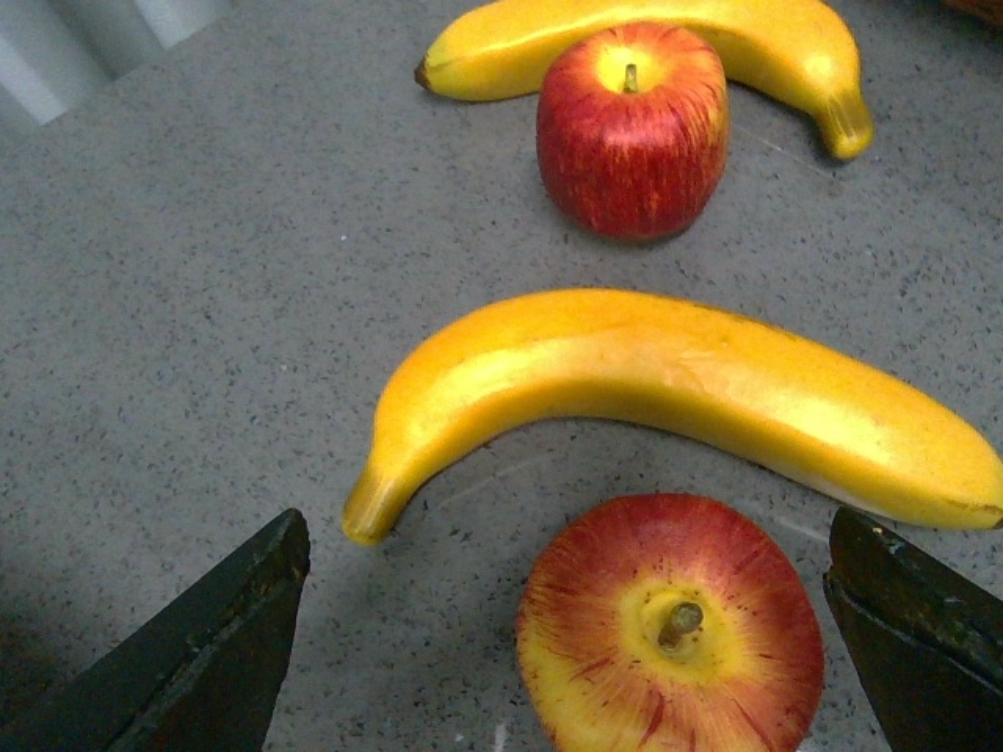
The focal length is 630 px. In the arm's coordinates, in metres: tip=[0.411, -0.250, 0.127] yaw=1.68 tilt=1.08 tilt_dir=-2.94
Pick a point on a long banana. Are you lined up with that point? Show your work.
Long banana: pixel (726, 379)
Going straight down, the gripper lands at: (566, 578)
Gap right in the image ≈ 0.047 m
Gap up in the image ≈ 0.059 m
Image right, in the arm's axes = (cos(yaw), sin(yaw)) = (cos(1.68), sin(1.68)) = (-0.109, 0.994)
Image up, in the arm's axes = (-sin(yaw), cos(yaw)) = (-0.994, -0.109)
Move = gap right · image right + gap up · image up = 0.047 · (-0.109, 0.994) + 0.059 · (-0.994, -0.109) = (-0.064, 0.040) m
New position = tip + move = (0.411, -0.250) + (-0.064, 0.040) = (0.347, -0.210) m
Distance to move = √((-0.064)² + 0.040²) = 0.075 m
Lined up (within 0.02 m)? 0.075 ≥ 0.02, so no
